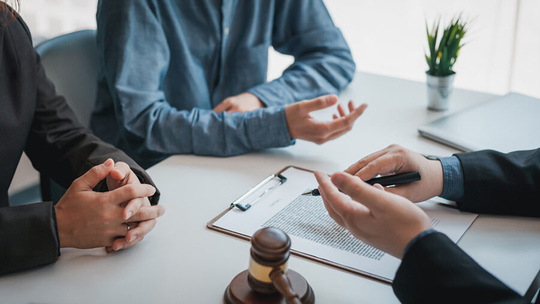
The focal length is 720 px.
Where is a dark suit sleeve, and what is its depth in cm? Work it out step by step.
Pixel: (67, 140)
Edge pixels: (36, 110), (156, 203)
Span in the image = sqrt((156 - 36)^2 + (203 - 110)^2) = 152 px
Physical span ≈ 20.5 cm
Distance from the camera = focal length * physical span / span in the image = 720 * 20.5 / 152 = 97.1 cm
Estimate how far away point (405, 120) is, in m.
1.128
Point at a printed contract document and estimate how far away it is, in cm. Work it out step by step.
Pixel: (323, 228)
Edge pixels: (230, 210), (456, 241)
Span in the image = sqrt((456 - 230)^2 + (241 - 210)^2) = 228 px
Physical span ≈ 26.3 cm
Distance from the camera = focal length * physical span / span in the image = 720 * 26.3 / 228 = 83.1 cm
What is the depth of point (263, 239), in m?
0.687
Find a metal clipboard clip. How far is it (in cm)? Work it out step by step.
Pixel: (256, 189)
Edge pixels: (231, 205), (282, 175)
Span in the image = sqrt((282 - 231)^2 + (205 - 175)^2) = 59 px
Physical span ≈ 7.3 cm
Distance from the camera = focal length * physical span / span in the image = 720 * 7.3 / 59 = 89.1 cm
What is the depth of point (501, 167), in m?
0.877
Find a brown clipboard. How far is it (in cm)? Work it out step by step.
Pixel: (293, 252)
Edge pixels: (226, 208), (390, 282)
Span in the image = sqrt((390 - 226)^2 + (282 - 208)^2) = 180 px
Physical span ≈ 19.1 cm
Distance from the camera = focal length * physical span / span in the image = 720 * 19.1 / 180 = 76.4 cm
